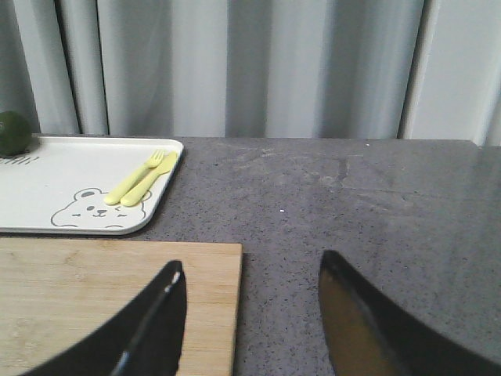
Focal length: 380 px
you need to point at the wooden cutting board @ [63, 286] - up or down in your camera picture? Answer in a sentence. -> It's down.
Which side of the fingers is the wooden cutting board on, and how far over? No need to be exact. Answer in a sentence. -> It's 17 cm to the left.
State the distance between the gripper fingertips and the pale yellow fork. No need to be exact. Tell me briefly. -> roughly 43 cm
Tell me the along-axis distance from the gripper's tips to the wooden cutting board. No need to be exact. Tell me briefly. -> 20 cm in the pointing direction.
